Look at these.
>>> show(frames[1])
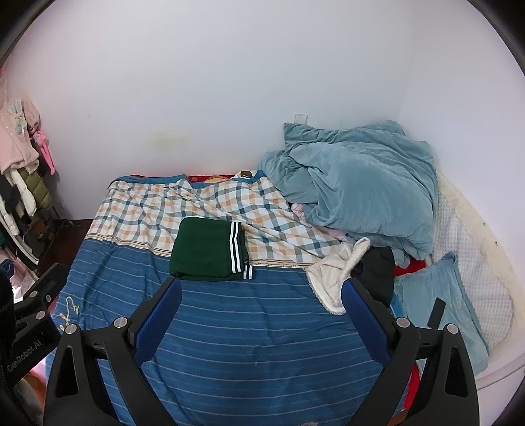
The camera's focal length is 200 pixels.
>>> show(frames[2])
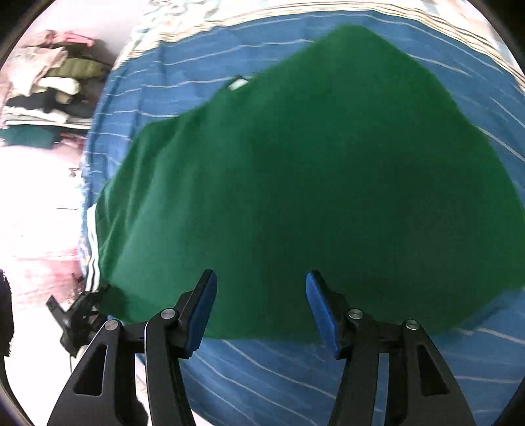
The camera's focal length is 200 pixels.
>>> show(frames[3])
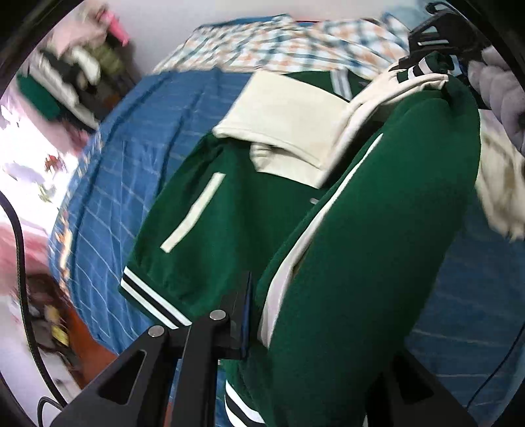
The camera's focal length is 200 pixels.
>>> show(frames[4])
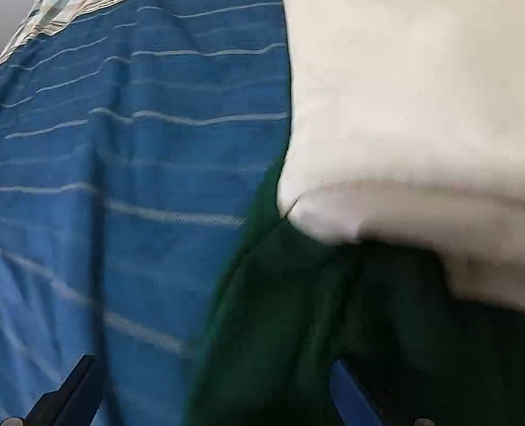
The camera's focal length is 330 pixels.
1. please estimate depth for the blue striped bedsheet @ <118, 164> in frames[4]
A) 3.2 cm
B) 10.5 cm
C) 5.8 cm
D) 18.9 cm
D
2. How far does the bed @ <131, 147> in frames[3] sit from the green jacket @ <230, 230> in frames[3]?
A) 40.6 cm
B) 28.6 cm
A
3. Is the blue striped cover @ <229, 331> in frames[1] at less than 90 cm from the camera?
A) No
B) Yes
B
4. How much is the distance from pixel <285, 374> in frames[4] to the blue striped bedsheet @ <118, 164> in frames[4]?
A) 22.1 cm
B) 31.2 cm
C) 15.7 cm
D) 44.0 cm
C
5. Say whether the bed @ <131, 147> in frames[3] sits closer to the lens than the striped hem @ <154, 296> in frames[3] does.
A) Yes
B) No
B
